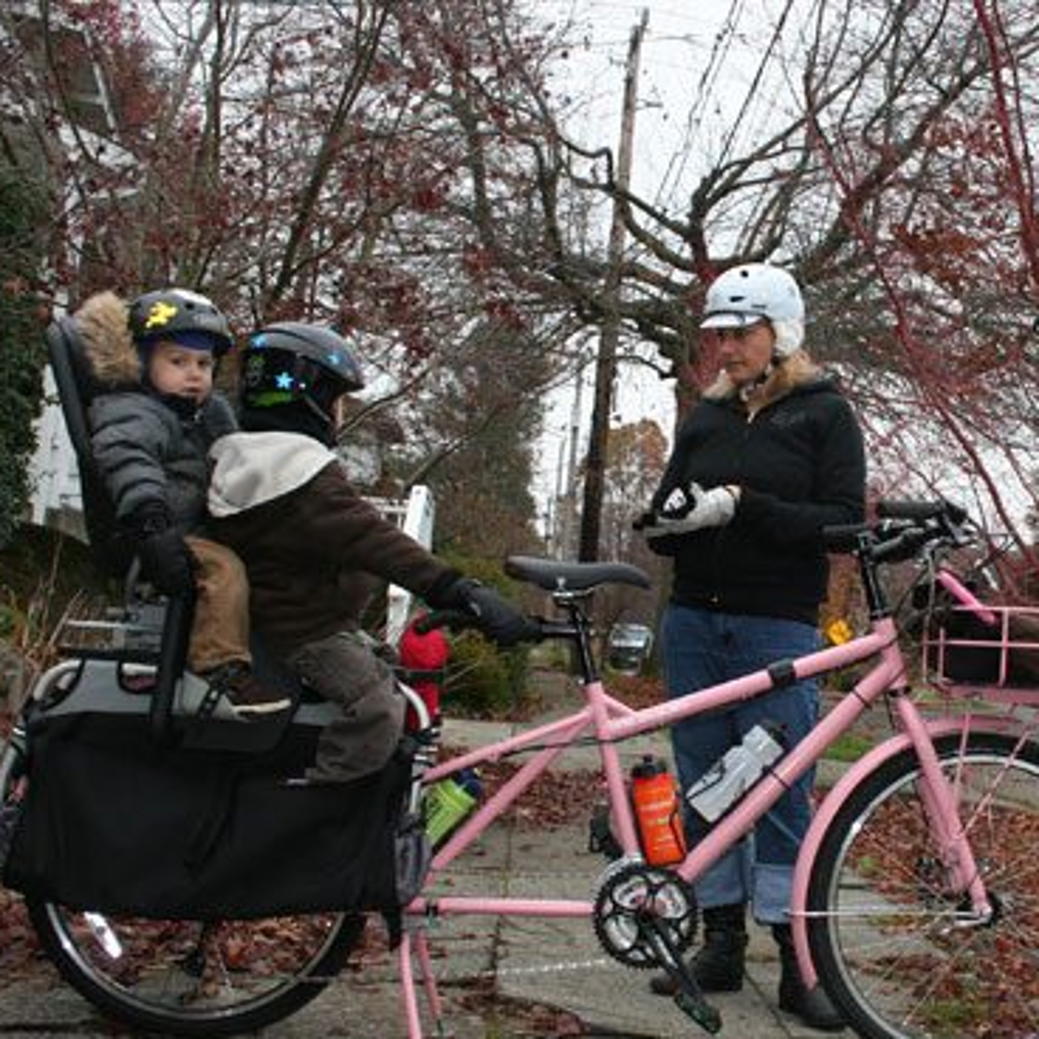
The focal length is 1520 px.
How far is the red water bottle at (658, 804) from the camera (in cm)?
358.6
